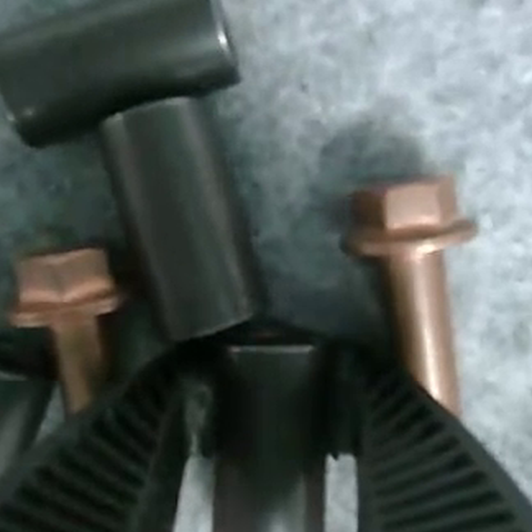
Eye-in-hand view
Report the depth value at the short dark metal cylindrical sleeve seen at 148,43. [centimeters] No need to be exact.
10cm.
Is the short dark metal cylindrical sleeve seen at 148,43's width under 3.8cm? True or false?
True.
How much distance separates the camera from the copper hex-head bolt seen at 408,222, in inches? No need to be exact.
4in.
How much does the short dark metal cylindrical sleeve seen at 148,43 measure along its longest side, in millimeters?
33mm.
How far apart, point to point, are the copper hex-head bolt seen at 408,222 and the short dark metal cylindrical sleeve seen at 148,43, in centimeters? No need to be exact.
4cm.
